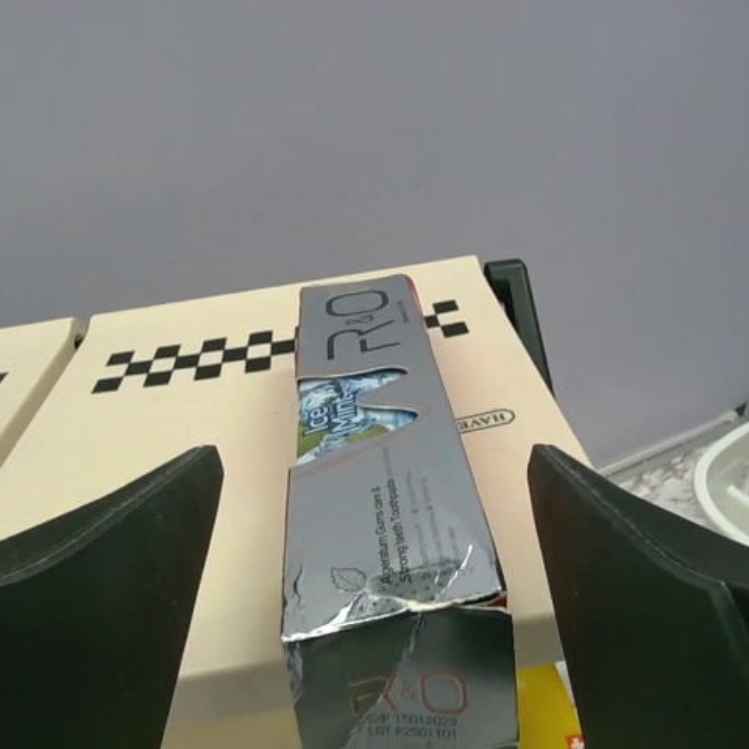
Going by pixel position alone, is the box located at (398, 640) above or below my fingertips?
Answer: below
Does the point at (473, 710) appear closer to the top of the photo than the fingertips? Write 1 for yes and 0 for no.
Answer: 0
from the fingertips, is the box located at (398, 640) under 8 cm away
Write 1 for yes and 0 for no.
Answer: 1
